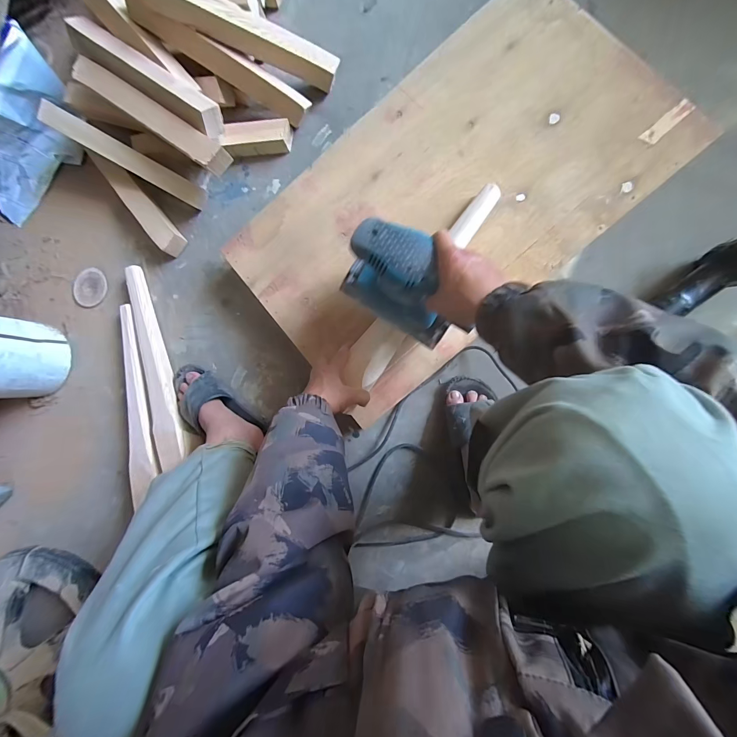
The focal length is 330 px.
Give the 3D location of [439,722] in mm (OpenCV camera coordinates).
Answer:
(26, 131, 120)

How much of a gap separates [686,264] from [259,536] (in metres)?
0.811

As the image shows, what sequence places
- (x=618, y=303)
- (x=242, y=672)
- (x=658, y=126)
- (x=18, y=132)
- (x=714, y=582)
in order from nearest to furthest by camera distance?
1. (x=714, y=582)
2. (x=242, y=672)
3. (x=618, y=303)
4. (x=658, y=126)
5. (x=18, y=132)

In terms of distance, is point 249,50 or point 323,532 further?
point 249,50

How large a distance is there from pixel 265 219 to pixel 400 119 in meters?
0.311

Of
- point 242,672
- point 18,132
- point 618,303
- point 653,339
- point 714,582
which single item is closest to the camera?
point 714,582

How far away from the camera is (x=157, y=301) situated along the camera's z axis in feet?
2.392

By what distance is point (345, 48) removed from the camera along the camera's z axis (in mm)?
693

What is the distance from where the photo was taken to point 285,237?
2.057ft

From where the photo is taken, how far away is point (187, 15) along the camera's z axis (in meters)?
0.567

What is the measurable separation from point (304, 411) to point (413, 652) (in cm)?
29.7

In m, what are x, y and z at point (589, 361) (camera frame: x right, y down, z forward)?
(0.172, -0.006, 0.255)

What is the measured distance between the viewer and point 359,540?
65.2 cm

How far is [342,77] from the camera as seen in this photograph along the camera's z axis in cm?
69.6

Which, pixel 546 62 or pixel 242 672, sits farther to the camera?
pixel 546 62

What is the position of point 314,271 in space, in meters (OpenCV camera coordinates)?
(-0.103, -0.183, 0.617)

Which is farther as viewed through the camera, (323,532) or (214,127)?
(214,127)

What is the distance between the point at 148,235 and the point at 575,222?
83.9cm

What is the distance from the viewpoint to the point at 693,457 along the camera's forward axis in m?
0.149

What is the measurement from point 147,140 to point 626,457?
0.963 m

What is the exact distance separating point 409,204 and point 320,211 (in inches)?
6.57

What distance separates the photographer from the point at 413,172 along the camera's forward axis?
593 mm

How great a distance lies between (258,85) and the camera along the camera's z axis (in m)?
0.645
